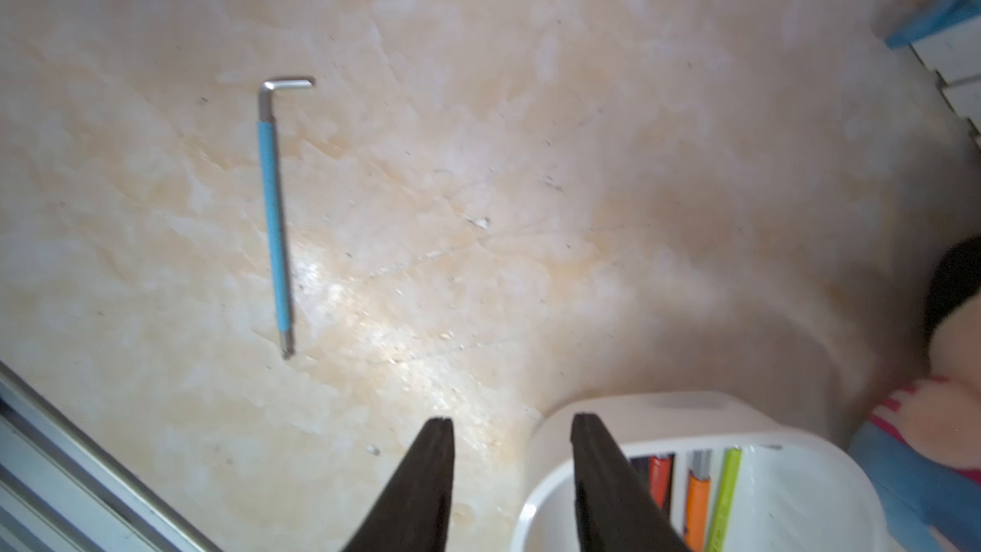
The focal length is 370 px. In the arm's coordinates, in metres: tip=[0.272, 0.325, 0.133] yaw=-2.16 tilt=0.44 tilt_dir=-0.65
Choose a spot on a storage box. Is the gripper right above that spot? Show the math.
Storage box: pixel (662, 413)
Spot straight below the gripper: (499, 324)
Error right in the picture ≈ 0.083 m
Error up in the picture ≈ -0.034 m
Picture right, in the arm's axes = (cos(yaw), sin(yaw)) = (cos(-2.16), sin(-2.16)) = (-0.556, -0.831)
Picture up, in the arm's axes = (-sin(yaw), cos(yaw)) = (0.831, -0.556)
Move = error right × picture right + error up × picture up = 0.083 × (-0.556, -0.831) + (-0.034) × (0.831, -0.556) = (-0.074, -0.050) m
Target = tip + move = (0.272, 0.325) + (-0.074, -0.050) = (0.198, 0.275) m
Distance to move = √((-0.074)² + (-0.050)²) = 0.089 m
Lined up (within 0.02 m)? 0.089 ≥ 0.02, so no
